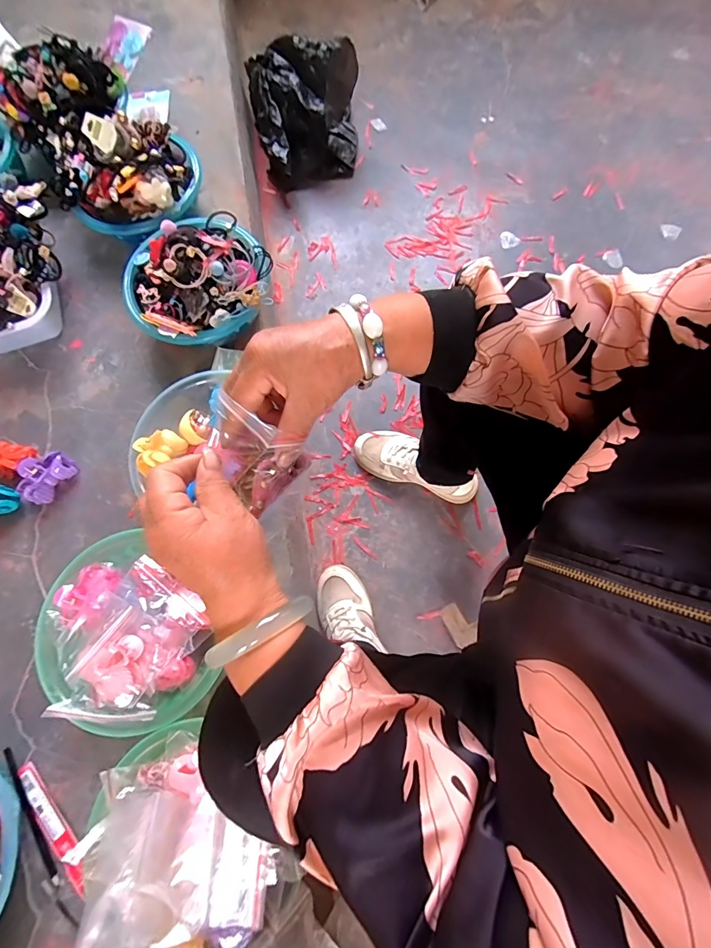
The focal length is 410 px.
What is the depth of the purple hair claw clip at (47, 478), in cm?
62.0
